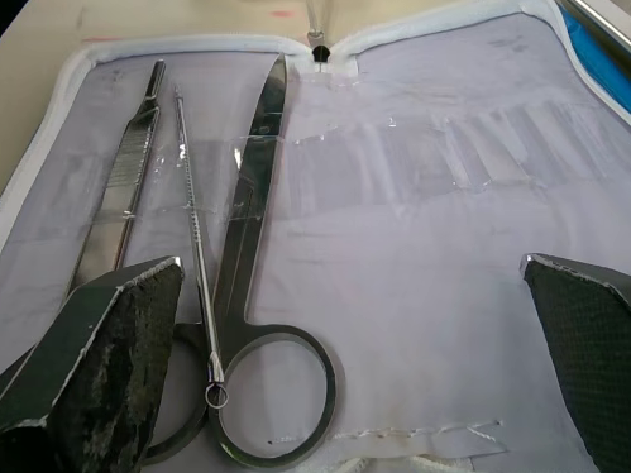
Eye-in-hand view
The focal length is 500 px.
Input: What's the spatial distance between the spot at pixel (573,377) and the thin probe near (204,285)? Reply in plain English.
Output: The estimated distance from the thin probe near (204,285) to the spot at pixel (573,377) is 7.5 centimeters.
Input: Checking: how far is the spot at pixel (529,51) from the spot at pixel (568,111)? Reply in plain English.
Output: The distance separating the spot at pixel (529,51) and the spot at pixel (568,111) is roughly 3.6 centimeters.
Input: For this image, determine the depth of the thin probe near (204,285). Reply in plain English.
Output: From the look of it, the thin probe near (204,285) is 10.6 centimeters from the camera.
